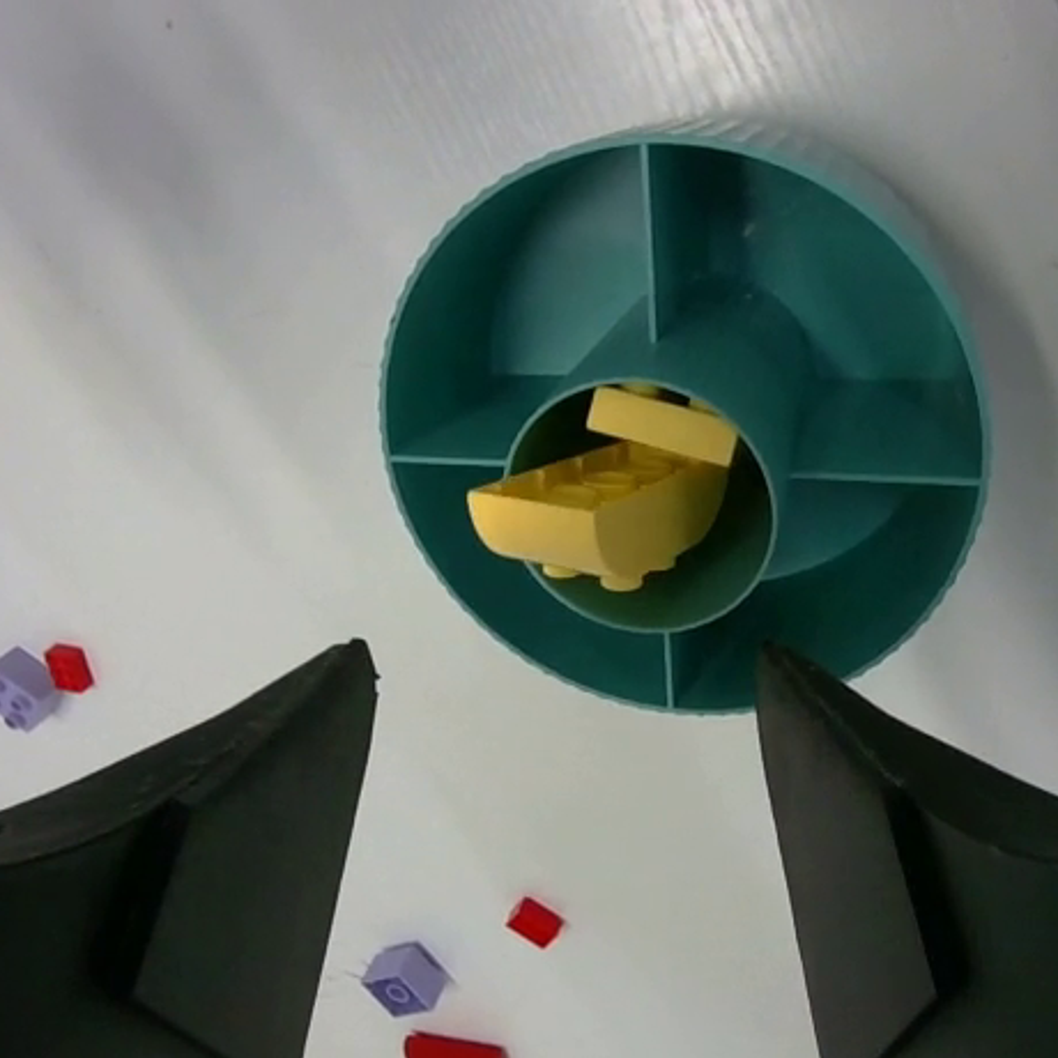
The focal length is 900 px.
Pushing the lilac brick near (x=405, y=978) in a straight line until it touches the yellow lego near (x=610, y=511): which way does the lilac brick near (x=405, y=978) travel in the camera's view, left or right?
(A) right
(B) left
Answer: A
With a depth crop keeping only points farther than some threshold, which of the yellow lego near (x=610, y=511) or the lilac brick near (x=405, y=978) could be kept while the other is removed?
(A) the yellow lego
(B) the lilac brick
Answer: B
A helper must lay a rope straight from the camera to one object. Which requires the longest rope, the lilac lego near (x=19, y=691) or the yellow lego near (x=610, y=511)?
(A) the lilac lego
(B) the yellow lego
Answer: A
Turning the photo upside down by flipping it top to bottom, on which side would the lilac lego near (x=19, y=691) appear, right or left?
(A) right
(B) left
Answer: B
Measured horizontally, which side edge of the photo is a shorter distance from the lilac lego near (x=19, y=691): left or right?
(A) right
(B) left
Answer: B
